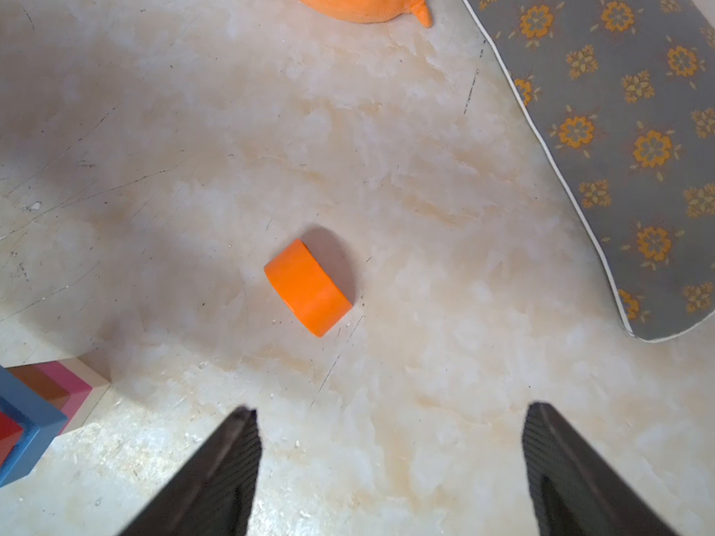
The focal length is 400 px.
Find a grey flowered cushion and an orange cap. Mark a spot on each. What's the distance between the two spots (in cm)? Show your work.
Grey flowered cushion: pixel (703, 206), depth ~ 27.2 cm
Orange cap: pixel (307, 289), depth ~ 26.4 cm
Gap across the image ~ 27.5 cm
Depth gap = 27.2 - 26.4 = 0.8 cm
Distance = sqrt(gap across the image**2 + depth gap**2) = sqrt(27.5**2 + 0.8**2) = 27.5 cm
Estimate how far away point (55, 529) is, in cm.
25.6
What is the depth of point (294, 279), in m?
0.264
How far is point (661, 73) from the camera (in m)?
0.284
